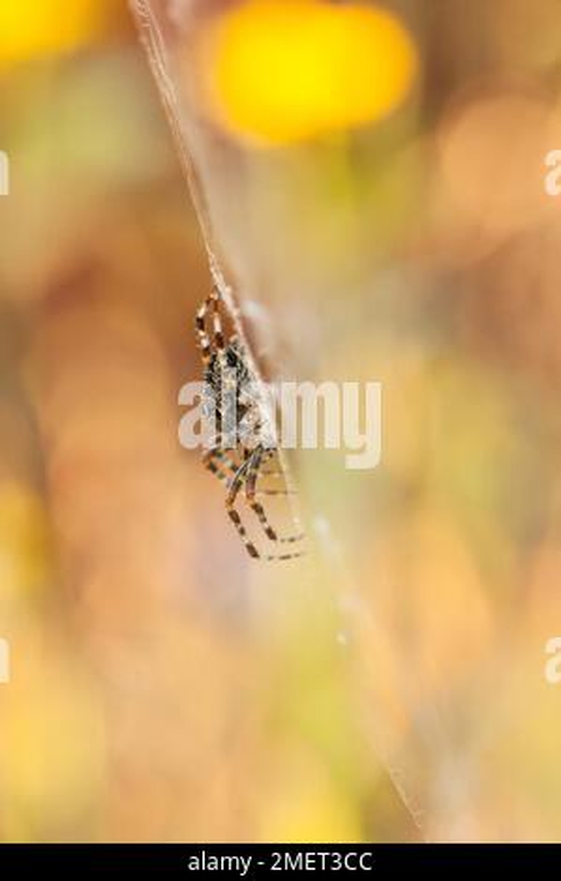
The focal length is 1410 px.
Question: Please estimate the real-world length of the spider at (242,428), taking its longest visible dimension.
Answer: 25 mm

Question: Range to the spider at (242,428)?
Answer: 129 mm

